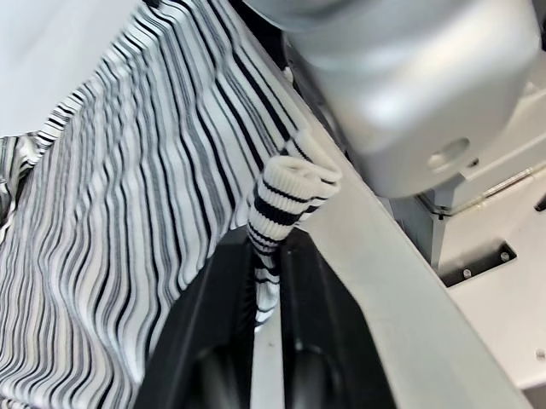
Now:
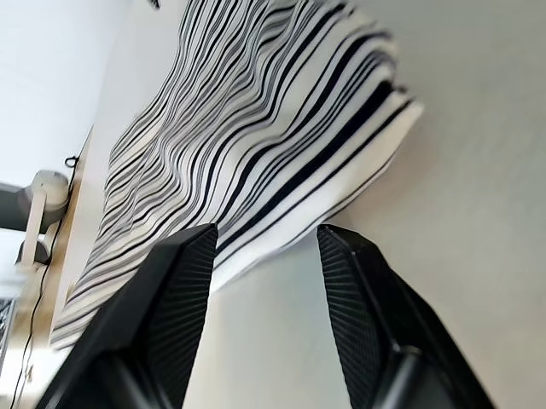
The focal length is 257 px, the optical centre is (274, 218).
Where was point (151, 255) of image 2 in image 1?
on the gripper
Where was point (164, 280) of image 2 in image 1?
on the gripper
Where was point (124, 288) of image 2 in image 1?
on the gripper
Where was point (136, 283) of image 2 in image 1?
on the gripper
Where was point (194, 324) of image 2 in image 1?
on the gripper
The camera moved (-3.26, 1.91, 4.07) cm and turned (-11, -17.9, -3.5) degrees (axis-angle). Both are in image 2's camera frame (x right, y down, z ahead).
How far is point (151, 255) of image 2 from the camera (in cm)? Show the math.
In image 1: it moves with the camera, so can't triangulate
Depth by eye ≈ 6.9 cm
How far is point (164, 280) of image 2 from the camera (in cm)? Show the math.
In image 1: it moves with the camera, so can't triangulate
Depth by eye ≈ 6.0 cm
